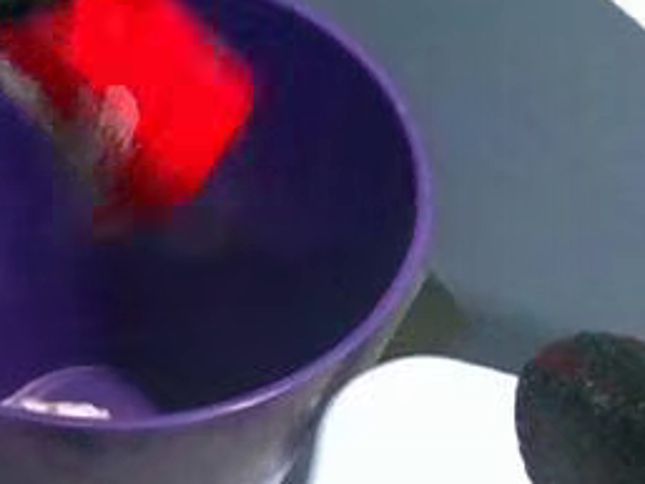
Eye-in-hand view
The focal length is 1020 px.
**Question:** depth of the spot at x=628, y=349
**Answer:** It's 0.096 m away.

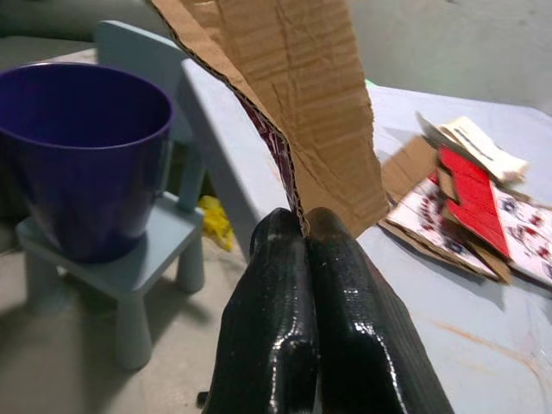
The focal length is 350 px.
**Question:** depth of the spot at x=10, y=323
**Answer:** It's 0.822 m away.

